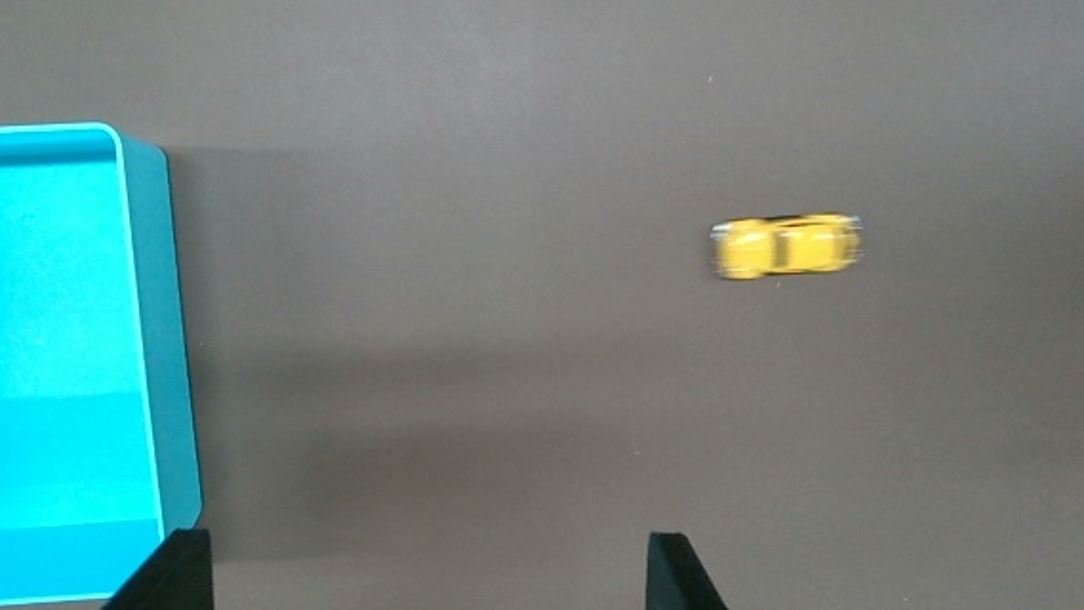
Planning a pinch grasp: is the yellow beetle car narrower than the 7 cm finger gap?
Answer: yes
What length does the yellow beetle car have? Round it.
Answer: around 12 cm
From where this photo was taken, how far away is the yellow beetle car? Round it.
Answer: around 59 cm
